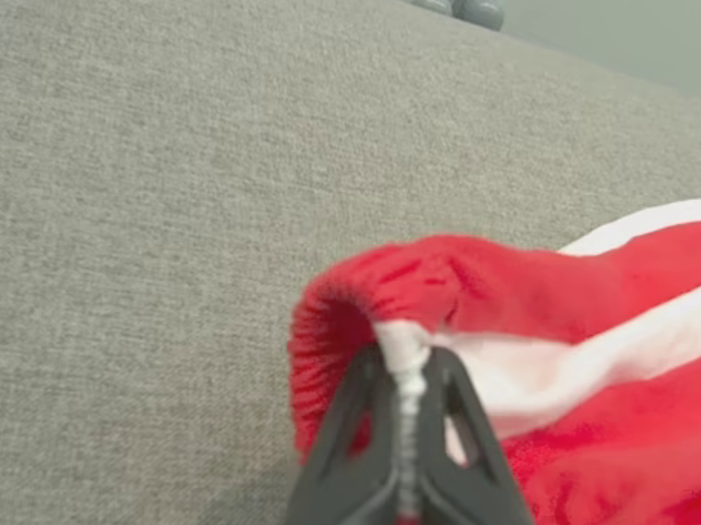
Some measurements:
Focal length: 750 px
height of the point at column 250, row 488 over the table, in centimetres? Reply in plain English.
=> Relative to the table, the height of the point at column 250, row 488 is 0.0cm.
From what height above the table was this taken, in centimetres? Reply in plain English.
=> The camera is 12.8cm above the table.
